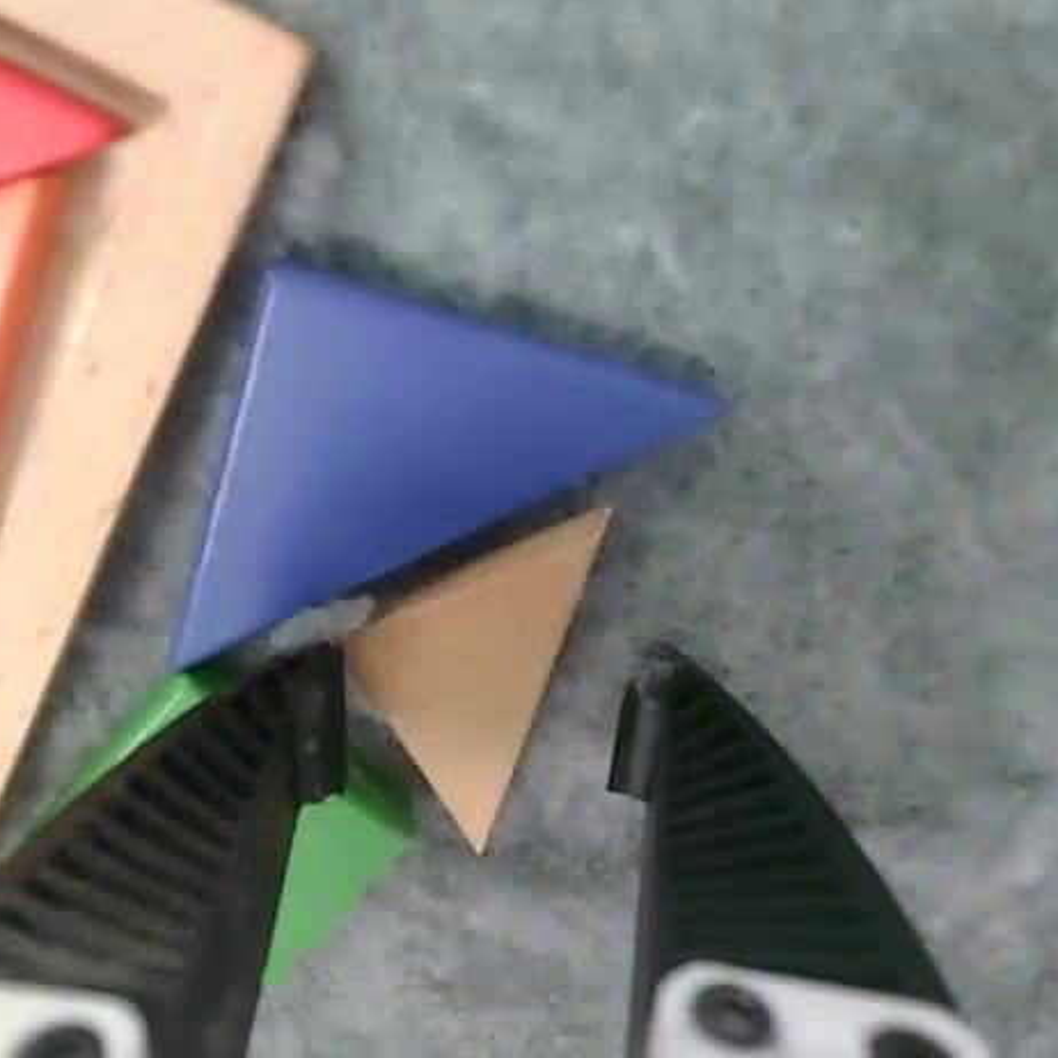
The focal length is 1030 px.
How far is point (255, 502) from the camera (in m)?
0.110
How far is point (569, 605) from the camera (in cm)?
11.1
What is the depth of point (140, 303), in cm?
10.0
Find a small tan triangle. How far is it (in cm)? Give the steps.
Position in the image: (472, 635)
Opposite edges: (376, 618), (548, 682)
Apparent size = sqrt((548 - 376)^2 + (682 - 618)^2) = 184 px
True size: about 2.1 cm
Depth = focal length * true size / apparent size = 1030 * 2.1 / 184 = 11.8 cm
